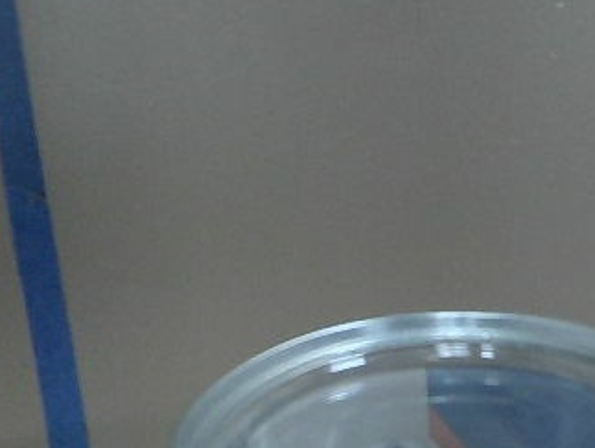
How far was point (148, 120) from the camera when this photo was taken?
0.225 meters

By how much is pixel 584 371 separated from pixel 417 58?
3.61 inches

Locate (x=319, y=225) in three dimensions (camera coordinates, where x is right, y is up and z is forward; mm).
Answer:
(6, 0, 229)

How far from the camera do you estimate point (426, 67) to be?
0.228 meters

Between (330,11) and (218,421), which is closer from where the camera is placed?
(218,421)

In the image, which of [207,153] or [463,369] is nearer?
[463,369]

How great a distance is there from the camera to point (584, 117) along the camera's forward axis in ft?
0.758

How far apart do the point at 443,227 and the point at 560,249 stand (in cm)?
3.4

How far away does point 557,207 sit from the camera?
0.233 m

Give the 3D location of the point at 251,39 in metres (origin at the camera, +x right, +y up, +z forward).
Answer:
(-0.012, 0.048, 0.225)

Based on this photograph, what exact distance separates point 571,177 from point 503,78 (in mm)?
34

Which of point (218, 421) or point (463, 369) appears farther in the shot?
point (463, 369)

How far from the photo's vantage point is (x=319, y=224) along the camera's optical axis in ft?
0.753

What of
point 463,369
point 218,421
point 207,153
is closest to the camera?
point 218,421

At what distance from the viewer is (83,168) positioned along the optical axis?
225 mm

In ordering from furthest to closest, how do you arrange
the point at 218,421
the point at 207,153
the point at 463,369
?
the point at 207,153
the point at 463,369
the point at 218,421

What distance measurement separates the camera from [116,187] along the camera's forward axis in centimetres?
22.6

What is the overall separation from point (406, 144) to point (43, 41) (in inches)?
3.83

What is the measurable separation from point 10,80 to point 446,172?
11.6 centimetres

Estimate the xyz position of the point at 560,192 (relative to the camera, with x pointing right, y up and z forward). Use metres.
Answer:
(0.073, 0.009, 0.232)

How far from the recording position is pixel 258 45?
0.225 metres

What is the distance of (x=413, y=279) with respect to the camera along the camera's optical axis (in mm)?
232
